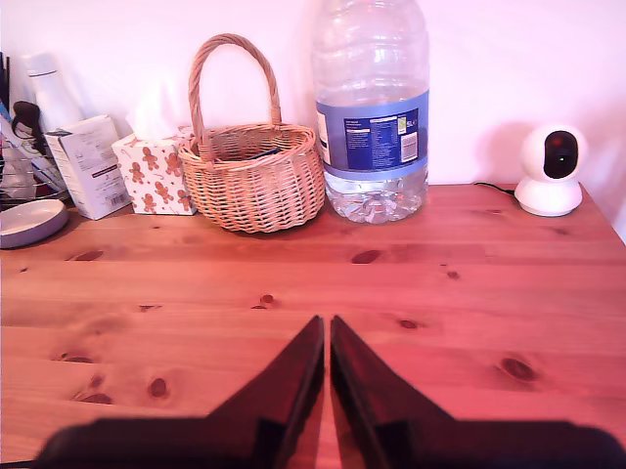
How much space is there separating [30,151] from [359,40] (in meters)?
0.609

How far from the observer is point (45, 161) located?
0.794 m

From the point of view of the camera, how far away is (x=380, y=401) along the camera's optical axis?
8.3cm

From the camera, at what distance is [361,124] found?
22.40 inches

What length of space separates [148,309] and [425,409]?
51.1 centimetres

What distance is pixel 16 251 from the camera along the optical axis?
2.337ft

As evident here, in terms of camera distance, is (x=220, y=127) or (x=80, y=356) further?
(x=220, y=127)

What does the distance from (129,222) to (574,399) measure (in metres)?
0.681

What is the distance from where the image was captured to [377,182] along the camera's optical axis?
61.0cm

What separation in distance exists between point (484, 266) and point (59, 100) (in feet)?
2.329

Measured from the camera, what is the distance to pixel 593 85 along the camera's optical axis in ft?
2.045

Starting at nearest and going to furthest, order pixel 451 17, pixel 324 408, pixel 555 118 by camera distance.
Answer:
pixel 324 408 < pixel 451 17 < pixel 555 118

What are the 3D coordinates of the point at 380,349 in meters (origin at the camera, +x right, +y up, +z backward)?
(0.060, -0.111, -0.435)

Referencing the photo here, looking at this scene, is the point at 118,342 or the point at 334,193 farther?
the point at 334,193

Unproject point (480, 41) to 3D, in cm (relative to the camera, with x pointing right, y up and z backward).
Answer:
(22.3, 27.1, -61.7)

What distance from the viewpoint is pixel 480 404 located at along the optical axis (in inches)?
14.51

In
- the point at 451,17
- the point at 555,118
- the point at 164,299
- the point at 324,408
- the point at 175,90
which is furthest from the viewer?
the point at 175,90

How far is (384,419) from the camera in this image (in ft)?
0.252

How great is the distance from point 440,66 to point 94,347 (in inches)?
22.89

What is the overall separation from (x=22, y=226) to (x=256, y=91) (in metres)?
0.456

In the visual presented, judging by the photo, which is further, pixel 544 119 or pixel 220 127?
pixel 220 127

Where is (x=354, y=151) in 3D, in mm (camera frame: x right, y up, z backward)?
(47, 114, -592)

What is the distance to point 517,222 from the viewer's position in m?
0.614
